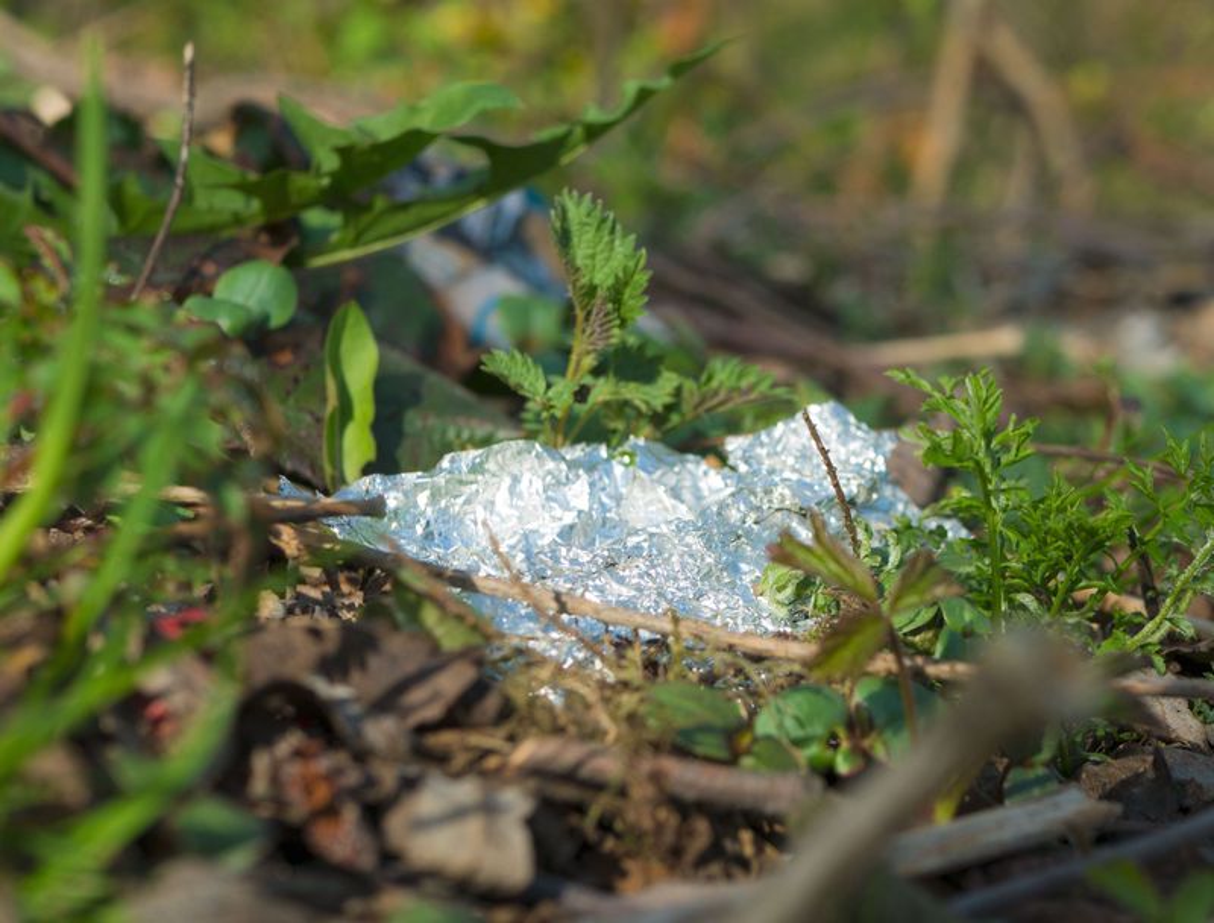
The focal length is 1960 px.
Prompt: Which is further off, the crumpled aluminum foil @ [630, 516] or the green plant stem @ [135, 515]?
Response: The crumpled aluminum foil.

